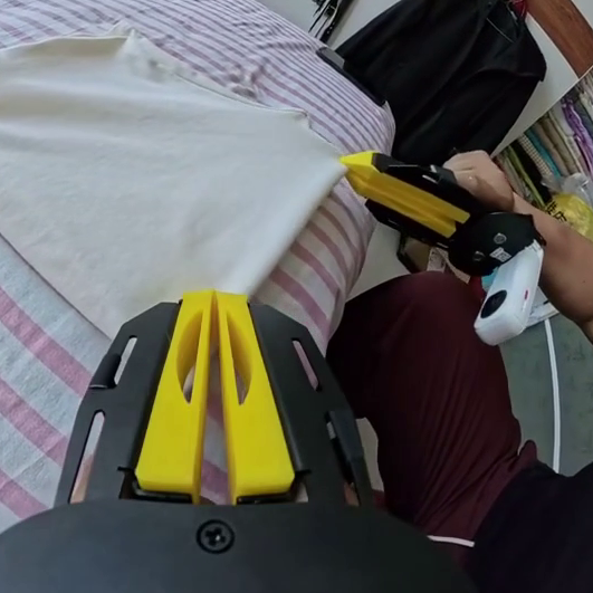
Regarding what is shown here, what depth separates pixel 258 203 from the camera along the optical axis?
1.040 feet

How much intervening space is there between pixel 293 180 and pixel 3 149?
1.021ft

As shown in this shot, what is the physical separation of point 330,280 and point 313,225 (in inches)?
2.78

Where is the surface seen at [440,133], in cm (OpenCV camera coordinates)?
(82.4, -84.3, 152.5)

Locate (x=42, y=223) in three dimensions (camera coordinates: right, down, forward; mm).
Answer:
(-200, -61, 192)

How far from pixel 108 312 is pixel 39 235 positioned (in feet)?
0.294

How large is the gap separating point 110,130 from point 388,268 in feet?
6.354

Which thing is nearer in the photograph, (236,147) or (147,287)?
(147,287)

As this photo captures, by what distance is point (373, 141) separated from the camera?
2.201ft

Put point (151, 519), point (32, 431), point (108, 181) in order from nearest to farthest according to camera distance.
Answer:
point (151, 519)
point (32, 431)
point (108, 181)

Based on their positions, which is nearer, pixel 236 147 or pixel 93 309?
pixel 93 309

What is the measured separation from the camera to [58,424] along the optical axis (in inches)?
6.22

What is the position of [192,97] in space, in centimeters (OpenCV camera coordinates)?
(-11.8, -25.6, 33.9)

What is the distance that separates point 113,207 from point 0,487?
242 millimetres

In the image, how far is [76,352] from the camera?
0.608 feet

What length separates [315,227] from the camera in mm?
377

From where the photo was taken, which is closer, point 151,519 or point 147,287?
point 151,519

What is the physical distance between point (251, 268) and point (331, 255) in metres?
0.135

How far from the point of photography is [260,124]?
1.203ft

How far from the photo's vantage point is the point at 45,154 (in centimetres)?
20.8

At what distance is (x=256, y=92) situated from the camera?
512mm

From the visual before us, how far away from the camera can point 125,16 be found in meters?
0.417

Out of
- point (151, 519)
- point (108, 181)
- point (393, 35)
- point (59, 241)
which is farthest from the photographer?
point (393, 35)
